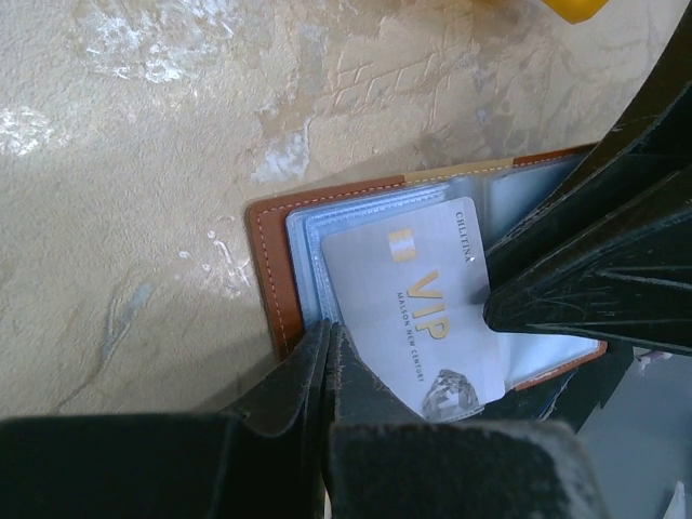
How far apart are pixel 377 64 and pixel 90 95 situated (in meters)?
0.100

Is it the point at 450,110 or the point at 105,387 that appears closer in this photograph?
the point at 105,387

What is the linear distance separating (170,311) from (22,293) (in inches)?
1.40

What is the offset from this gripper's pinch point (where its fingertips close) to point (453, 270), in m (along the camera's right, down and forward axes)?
(0.044, -0.022, 0.000)

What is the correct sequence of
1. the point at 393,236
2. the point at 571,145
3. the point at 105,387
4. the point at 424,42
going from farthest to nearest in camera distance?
the point at 571,145 → the point at 424,42 → the point at 393,236 → the point at 105,387

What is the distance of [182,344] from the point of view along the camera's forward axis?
12.7cm

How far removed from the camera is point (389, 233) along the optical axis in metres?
0.143

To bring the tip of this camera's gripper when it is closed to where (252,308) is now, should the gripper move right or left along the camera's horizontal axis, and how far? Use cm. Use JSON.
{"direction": "left", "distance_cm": 2.5}

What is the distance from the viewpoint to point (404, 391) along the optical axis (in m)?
0.155

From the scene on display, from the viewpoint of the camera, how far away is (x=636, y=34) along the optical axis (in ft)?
0.990

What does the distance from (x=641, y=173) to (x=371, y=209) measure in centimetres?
9.1

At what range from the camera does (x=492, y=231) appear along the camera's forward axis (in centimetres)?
15.5

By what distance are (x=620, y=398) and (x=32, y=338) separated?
401 mm

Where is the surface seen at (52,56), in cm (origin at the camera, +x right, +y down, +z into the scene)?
(-7.2, -4.9, 10.0)

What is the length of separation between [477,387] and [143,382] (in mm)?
117

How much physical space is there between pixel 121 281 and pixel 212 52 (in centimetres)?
7.1

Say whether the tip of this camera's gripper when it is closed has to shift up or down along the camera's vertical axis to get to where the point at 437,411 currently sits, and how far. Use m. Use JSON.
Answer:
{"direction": "down", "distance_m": 0.032}

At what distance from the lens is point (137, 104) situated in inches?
4.42

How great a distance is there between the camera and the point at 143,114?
0.113 m

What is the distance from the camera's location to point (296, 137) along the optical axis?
14.3 centimetres

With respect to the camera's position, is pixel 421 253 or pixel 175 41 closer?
pixel 175 41

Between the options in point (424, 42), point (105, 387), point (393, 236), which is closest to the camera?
point (105, 387)

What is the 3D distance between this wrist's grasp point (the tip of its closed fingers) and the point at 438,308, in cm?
4.0

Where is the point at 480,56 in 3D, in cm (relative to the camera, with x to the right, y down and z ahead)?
(6.0, -9.7, 19.7)

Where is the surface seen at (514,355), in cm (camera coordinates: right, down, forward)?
(6.5, 3.7, 16.9)

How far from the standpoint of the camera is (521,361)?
172mm
